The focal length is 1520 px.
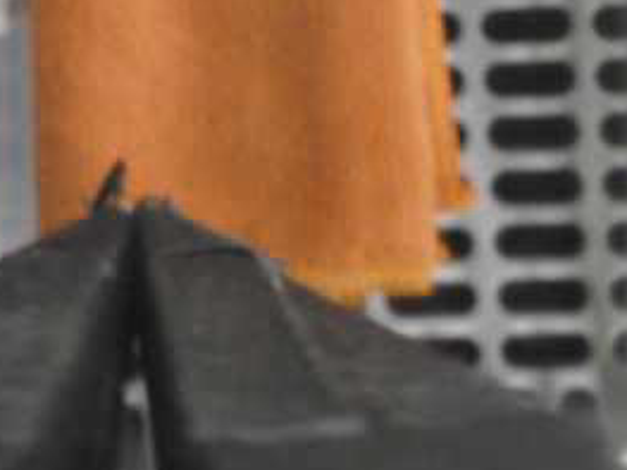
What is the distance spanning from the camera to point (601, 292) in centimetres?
44.3

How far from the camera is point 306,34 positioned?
319 millimetres

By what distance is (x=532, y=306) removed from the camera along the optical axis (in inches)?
17.77

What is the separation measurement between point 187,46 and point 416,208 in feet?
0.202

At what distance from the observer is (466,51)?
435mm

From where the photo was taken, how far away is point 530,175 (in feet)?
1.477

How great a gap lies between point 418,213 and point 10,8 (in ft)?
0.381

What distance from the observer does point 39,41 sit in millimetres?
327

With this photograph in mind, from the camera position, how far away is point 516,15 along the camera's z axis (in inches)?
17.42

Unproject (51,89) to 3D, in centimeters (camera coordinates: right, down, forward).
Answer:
(-5.7, -3.1, 32.4)

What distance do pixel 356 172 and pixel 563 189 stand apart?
0.151 m

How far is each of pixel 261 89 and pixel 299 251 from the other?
3.6 centimetres

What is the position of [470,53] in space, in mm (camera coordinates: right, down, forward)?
(44, -51, 435)

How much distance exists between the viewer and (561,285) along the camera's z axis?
45.0cm

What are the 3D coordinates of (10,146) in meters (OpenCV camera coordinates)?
(-0.073, -0.021, 0.364)

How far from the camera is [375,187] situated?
1.020 feet
